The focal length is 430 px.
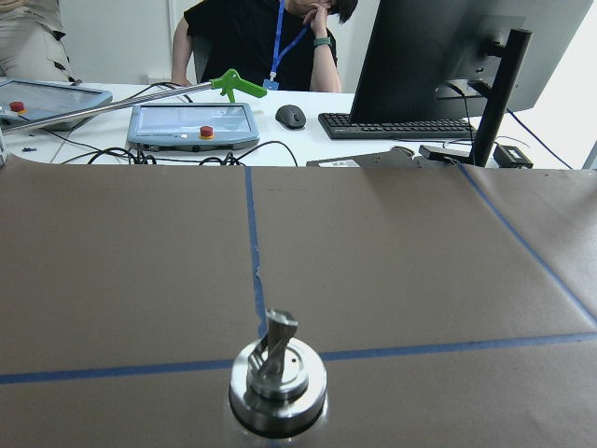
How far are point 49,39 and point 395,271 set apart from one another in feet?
4.717

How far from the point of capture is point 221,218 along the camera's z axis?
2.021 feet

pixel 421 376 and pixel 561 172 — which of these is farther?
pixel 561 172

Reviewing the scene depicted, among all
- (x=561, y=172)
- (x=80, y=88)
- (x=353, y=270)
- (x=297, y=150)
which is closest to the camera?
(x=353, y=270)

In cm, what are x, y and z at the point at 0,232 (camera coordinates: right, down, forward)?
(-37.8, 1.3, 54.4)

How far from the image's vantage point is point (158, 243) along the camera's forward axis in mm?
558

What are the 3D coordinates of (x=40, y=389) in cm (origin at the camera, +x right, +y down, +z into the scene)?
(-22.9, 14.8, 38.0)

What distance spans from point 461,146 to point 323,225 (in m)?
0.684

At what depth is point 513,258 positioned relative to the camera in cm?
60.9

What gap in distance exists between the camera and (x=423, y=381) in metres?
0.428

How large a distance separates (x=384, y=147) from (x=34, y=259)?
83.1 cm

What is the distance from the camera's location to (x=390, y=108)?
861mm

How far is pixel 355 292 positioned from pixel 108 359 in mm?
277

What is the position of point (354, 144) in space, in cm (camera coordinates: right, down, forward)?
(14.2, -20.1, 110.8)

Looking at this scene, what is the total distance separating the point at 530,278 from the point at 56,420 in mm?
564

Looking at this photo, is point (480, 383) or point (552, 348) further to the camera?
point (552, 348)

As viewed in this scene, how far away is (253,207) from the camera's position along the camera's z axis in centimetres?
64.6

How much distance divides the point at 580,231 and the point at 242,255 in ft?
1.766

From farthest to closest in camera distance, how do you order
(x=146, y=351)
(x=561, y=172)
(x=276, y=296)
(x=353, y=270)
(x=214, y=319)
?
(x=561, y=172), (x=353, y=270), (x=276, y=296), (x=214, y=319), (x=146, y=351)

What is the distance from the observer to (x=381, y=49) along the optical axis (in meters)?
0.765

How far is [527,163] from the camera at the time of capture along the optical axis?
1.029 meters

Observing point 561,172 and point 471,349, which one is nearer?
point 471,349

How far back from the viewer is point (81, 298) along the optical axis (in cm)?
47.1
